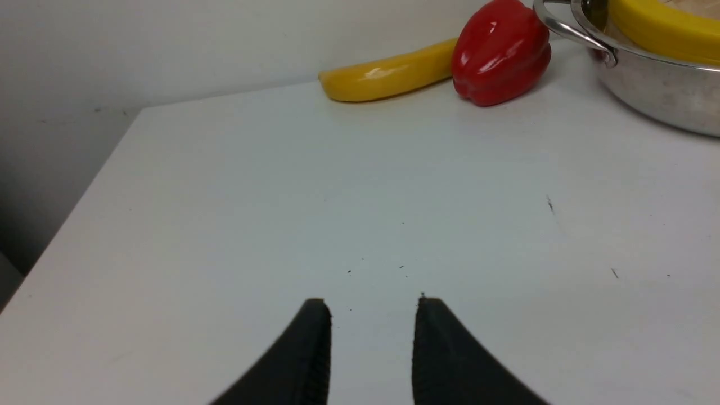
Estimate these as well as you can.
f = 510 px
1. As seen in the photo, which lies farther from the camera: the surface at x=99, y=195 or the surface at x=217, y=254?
The surface at x=99, y=195.
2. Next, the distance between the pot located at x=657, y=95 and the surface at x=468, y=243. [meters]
Approx. 0.172 meters.
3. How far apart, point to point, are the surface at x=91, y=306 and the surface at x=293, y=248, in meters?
Approx. 0.133 meters.
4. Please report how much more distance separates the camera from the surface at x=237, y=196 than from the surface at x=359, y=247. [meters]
Approx. 0.067 meters.
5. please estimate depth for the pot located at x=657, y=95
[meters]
Approx. 0.350 meters.
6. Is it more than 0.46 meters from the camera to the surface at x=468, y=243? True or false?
False.
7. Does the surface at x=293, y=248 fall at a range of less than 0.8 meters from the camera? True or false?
True.
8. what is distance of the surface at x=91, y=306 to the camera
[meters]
Approx. 0.327 meters.
